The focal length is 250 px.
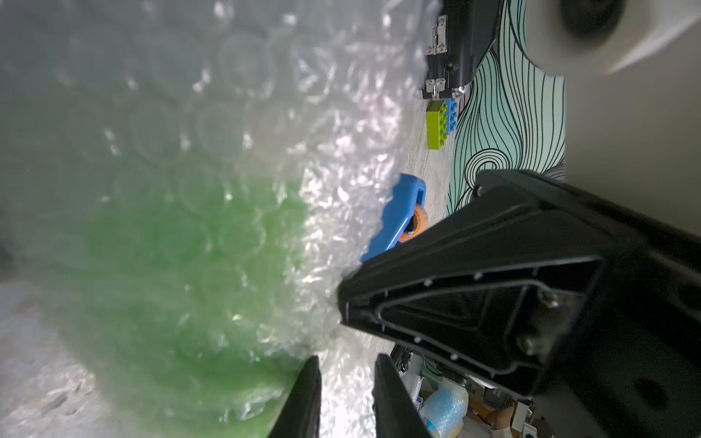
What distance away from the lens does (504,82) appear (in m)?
0.502

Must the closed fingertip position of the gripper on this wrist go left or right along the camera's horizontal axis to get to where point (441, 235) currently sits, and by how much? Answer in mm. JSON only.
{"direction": "right", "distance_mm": 39}

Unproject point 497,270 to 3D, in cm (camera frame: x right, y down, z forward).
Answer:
(5.0, 1.5, 8.1)

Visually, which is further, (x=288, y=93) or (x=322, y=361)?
(x=322, y=361)

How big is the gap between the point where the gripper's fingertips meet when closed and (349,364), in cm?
1.6

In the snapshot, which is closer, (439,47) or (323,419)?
(323,419)

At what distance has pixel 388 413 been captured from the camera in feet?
0.222

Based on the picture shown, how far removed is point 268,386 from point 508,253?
0.317ft

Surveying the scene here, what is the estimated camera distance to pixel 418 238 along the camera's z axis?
104 millimetres

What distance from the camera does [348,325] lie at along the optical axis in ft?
0.344

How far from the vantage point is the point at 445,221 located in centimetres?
10.7

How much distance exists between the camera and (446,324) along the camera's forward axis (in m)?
0.109

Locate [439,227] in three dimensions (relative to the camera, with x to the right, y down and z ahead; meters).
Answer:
(0.040, 0.003, 0.106)

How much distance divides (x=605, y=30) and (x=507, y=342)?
9.9 centimetres

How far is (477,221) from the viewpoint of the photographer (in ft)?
0.331

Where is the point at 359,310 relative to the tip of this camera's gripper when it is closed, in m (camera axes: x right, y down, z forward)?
(0.005, -0.015, 0.007)

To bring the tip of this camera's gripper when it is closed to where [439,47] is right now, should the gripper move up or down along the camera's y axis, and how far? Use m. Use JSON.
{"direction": "up", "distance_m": 0.238}

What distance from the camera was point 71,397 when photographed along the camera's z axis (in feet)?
0.304

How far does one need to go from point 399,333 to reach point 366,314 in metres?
0.019

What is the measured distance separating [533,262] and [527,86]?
570 mm

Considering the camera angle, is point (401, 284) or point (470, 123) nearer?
point (401, 284)

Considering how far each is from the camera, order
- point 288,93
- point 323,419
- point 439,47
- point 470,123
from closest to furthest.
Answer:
point 288,93, point 323,419, point 439,47, point 470,123

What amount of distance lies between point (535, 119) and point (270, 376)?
63.7 centimetres

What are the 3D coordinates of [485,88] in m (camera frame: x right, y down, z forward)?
(0.294, -0.264, 0.523)

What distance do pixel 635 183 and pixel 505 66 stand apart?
0.542 metres

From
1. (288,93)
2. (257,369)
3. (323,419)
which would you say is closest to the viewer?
(288,93)

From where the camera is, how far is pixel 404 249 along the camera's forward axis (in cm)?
10.3
